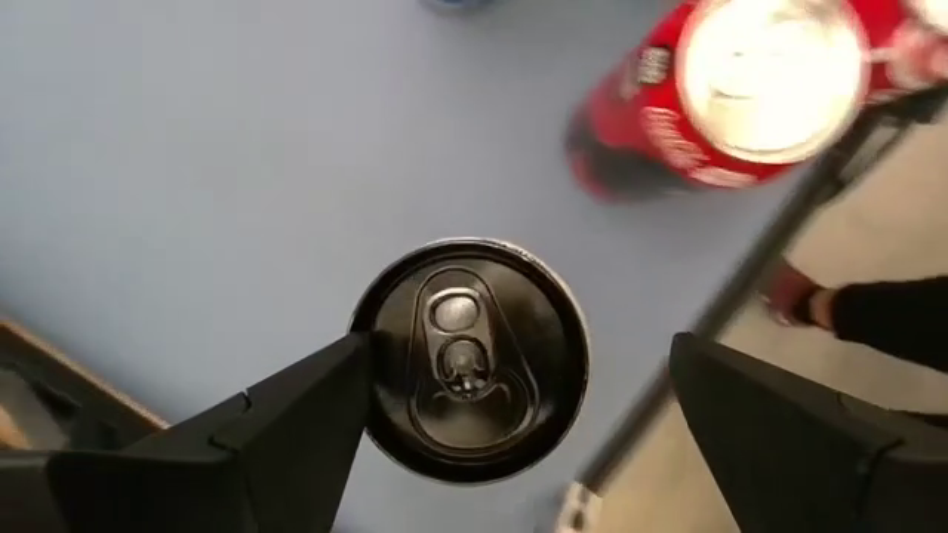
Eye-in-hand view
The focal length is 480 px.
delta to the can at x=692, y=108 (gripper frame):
right: 52 mm, then up: 52 mm, then forward: 50 mm
